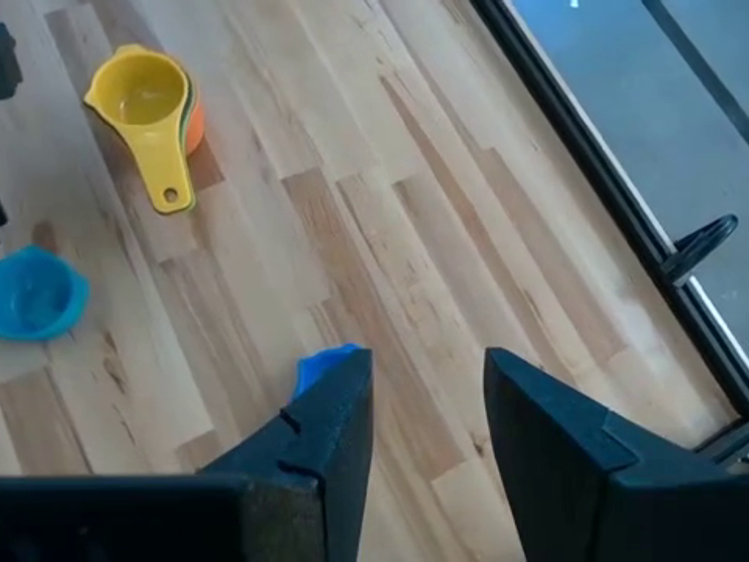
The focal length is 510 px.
Scanning the photo bottom row first and moving up, which gets encountered later, the light blue measuring cup at <14, 298> or the yellow cup at <139, 86>? the yellow cup
To help a person at the camera spot the light blue measuring cup at <14, 298>, should I tell them it's right or left of the yellow cup at <139, 86>? left
From the camera's view, is it untrue that the yellow cup at <139, 86> is not to the right of the light blue measuring cup at <14, 298>? yes
If a horizontal line sweeps down the photo from its top edge, which would it touch first, the yellow cup at <139, 86> or the light blue measuring cup at <14, 298>? the yellow cup
